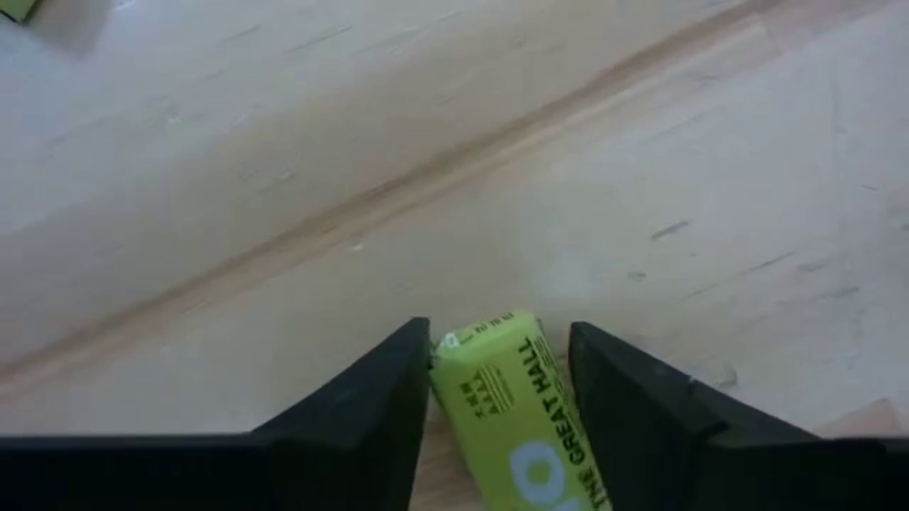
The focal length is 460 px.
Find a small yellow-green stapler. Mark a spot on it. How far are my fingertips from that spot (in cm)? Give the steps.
Where the fingertips would meet: at (501, 340), depth ~ 11.0 cm
Small yellow-green stapler: at (506, 391), depth ~ 9.6 cm
Ahead = object depth - fingertip depth = 9.6 - 11.0 = -1.4 cm
Right of the fingertips ~ 0.0 cm
Down from the fingertips ~ 0.8 cm
Total distance = sqrt(ahead**2 + right**2 + down**2) = sqrt((-1.4)**2 + 0.0**2 + 0.8**2) = 1.6 cm
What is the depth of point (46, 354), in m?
0.118
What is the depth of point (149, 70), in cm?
12.3
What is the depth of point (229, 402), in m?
0.119
